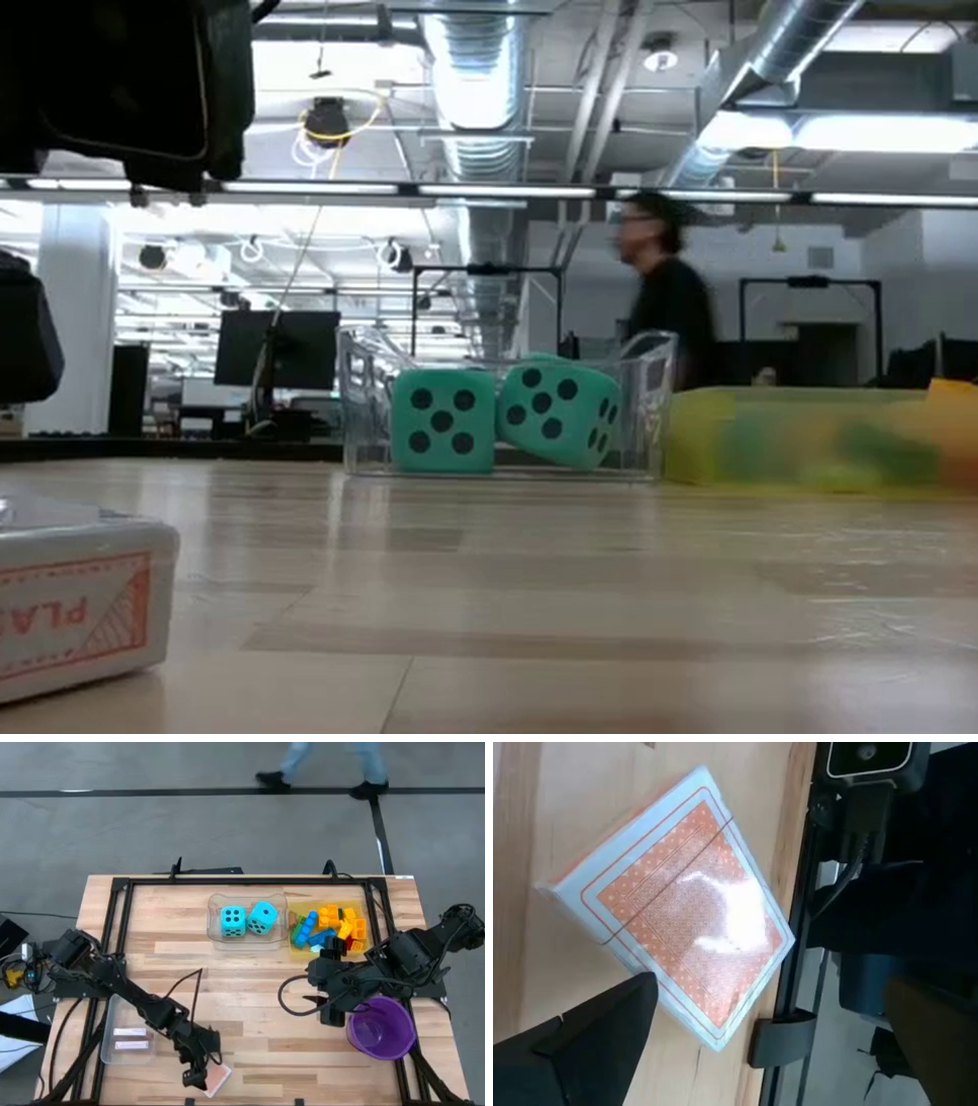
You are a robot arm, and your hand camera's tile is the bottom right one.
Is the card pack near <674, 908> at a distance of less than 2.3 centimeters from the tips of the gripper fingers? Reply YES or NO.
NO
